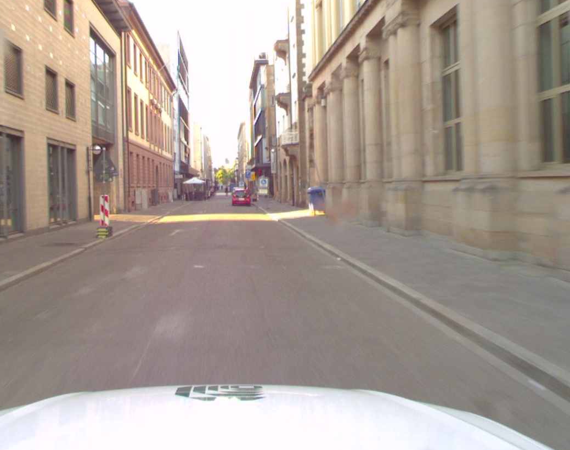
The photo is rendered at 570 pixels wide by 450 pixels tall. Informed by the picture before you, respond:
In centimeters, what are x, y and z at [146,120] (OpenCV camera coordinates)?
(-1151, -845, 4180)

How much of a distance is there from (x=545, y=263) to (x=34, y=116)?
15.3 meters

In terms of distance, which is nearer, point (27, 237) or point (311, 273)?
point (311, 273)

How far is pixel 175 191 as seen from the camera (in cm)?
6282

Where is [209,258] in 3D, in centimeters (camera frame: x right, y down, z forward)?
(-170, 73, 1156)

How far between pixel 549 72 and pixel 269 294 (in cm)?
638

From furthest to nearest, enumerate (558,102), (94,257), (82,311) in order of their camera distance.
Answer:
(94,257) > (558,102) > (82,311)

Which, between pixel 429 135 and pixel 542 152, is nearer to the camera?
pixel 542 152

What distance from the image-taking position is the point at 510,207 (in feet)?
33.5

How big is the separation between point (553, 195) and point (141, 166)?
112 ft

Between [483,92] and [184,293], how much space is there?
264 inches

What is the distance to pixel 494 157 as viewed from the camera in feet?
33.9

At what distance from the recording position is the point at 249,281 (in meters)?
8.89

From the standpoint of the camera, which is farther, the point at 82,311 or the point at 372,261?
the point at 372,261

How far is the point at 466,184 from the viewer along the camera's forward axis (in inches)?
439

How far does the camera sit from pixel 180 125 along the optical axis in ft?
236

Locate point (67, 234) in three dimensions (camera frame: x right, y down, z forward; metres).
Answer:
(-7.76, 0.34, 17.97)

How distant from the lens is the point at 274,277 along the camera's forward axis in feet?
30.7

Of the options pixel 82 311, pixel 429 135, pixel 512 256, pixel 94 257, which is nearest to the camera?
pixel 82 311

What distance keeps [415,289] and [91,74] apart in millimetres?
21519

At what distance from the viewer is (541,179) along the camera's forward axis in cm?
954

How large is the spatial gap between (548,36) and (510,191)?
8.97 feet

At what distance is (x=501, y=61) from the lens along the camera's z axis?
1011 centimetres
